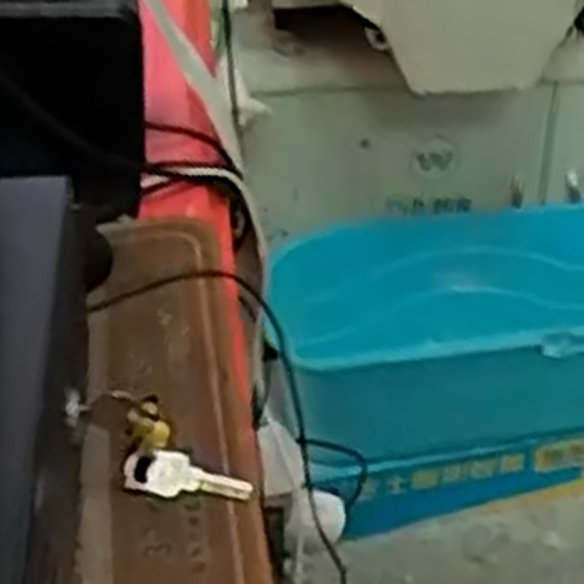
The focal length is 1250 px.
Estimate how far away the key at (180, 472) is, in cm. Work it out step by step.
Opposite edges: (123, 483), (253, 486)
Real size ≈ 5.4 cm
Size in pixels = sqrt((253 - 123)^2 + (486 - 483)^2) = 130 px
Depth = focal length * real size / size in pixels = 1250 * 5.4 / 130 = 51.9 cm
